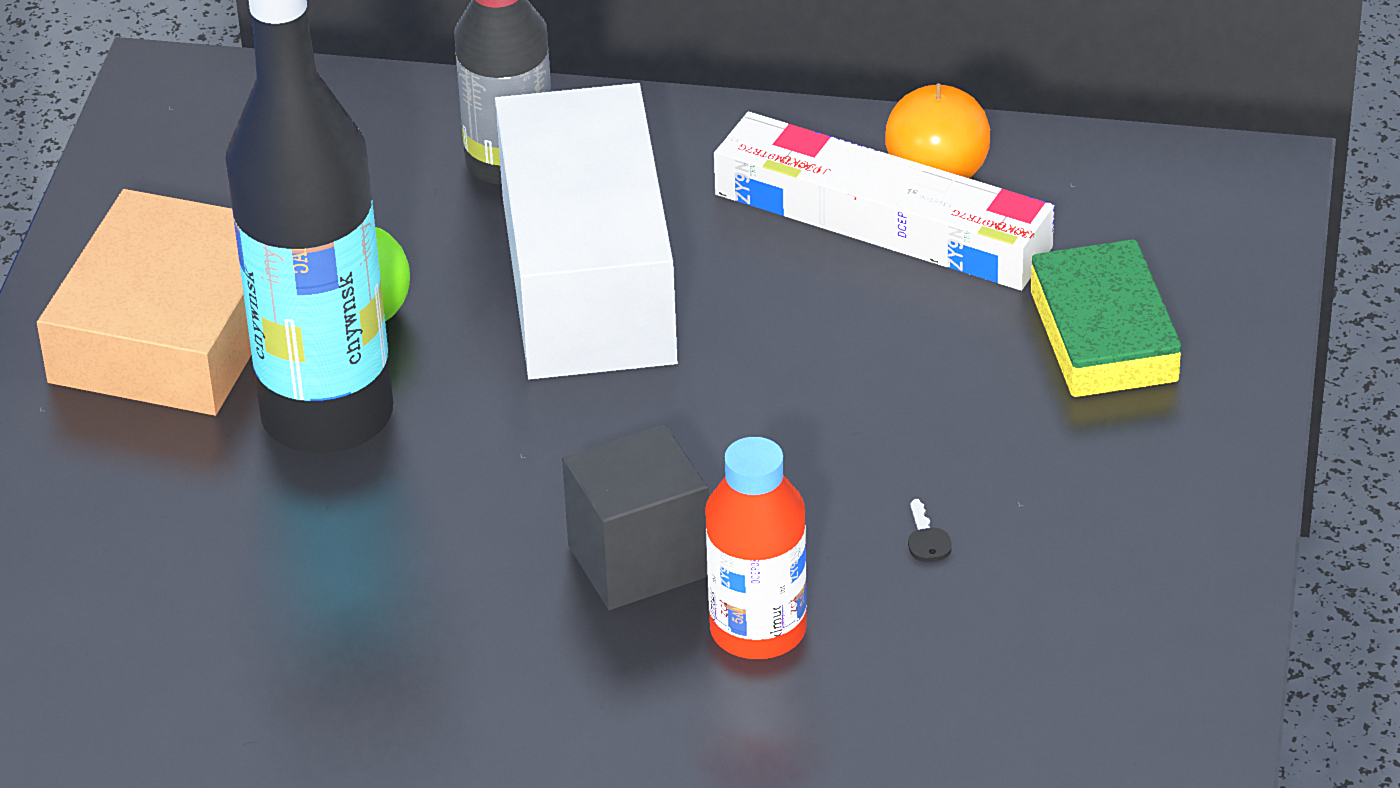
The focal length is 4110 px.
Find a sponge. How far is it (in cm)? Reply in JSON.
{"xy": [1105, 318], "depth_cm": 233.3}
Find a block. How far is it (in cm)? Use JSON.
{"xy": [636, 516], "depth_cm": 217.3}
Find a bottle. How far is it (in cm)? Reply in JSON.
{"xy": [307, 247], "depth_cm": 220.9}
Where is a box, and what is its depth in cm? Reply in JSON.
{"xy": [883, 199], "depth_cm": 240.9}
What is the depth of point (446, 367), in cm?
236.0
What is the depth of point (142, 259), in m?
2.365
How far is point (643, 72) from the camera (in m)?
2.904
